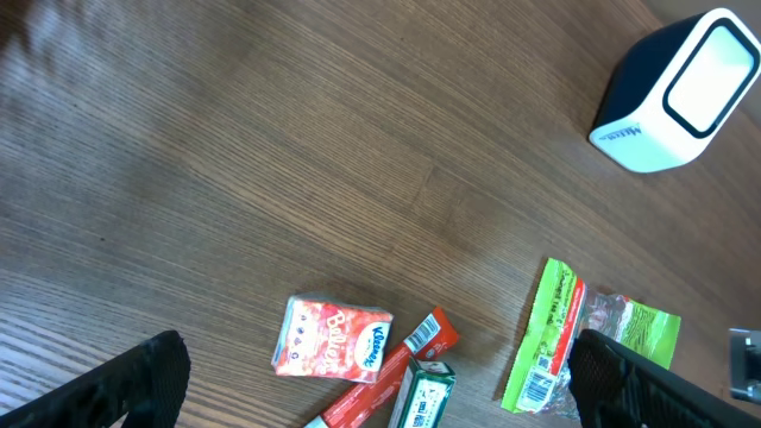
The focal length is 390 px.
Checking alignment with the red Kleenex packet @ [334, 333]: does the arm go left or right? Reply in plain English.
The lateral correction needed for the red Kleenex packet @ [334, 333] is to the left.
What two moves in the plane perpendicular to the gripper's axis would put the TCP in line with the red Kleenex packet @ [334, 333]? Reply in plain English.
The sideways and vertical offset from the gripper's axis to the red Kleenex packet @ [334, 333] is 31 mm left and 114 mm down.
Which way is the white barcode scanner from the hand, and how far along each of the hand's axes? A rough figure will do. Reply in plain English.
I can touch the white barcode scanner with my fingertips by moving 258 mm right, 36 mm up and 272 mm forward.
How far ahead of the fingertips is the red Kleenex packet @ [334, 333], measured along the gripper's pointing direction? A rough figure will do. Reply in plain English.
Measured along the approach axis, the fingertips are short of the red Kleenex packet @ [334, 333] by 128 mm.
